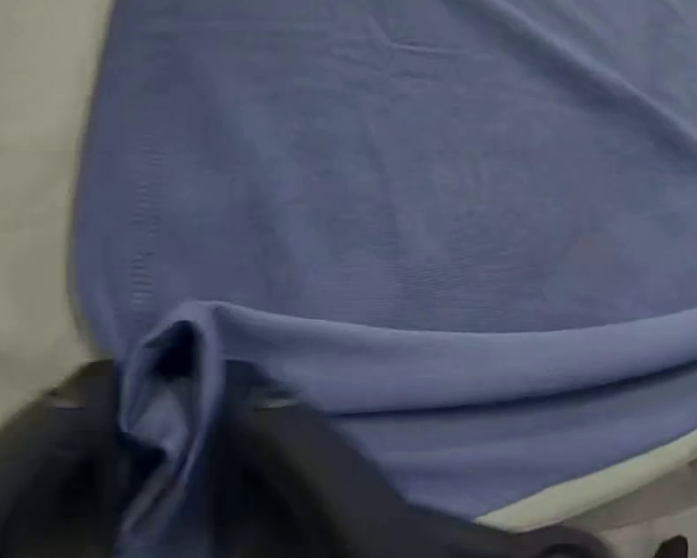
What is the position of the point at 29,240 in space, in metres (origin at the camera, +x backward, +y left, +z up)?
(-0.123, 0.091, 0.008)

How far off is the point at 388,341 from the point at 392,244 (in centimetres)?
3.4

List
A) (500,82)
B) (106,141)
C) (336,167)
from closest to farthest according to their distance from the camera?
1. (106,141)
2. (336,167)
3. (500,82)

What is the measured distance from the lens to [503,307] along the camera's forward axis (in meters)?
0.198

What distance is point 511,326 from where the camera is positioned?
198 mm

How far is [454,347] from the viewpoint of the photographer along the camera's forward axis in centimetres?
18.7

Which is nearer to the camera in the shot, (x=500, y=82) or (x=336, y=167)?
(x=336, y=167)

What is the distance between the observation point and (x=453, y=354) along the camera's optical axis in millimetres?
186

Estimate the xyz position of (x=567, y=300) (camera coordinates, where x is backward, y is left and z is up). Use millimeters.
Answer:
(-210, -95, -14)

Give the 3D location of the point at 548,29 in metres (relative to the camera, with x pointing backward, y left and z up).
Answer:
(-0.224, -0.110, 0.114)

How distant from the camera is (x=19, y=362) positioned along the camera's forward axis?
0.119 metres

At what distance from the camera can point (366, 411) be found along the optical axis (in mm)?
179

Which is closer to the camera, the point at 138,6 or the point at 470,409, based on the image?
the point at 138,6

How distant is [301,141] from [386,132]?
0.036 m

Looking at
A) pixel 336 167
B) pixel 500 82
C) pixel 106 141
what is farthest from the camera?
pixel 500 82

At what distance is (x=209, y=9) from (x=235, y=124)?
0.154ft

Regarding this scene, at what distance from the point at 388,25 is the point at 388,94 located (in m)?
0.034

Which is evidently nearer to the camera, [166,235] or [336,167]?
[166,235]

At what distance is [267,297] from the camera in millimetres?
160

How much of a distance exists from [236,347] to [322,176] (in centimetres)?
6.6

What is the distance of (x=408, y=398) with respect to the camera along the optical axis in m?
0.180

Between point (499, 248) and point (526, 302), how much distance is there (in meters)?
0.025

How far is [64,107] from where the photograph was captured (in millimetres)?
126
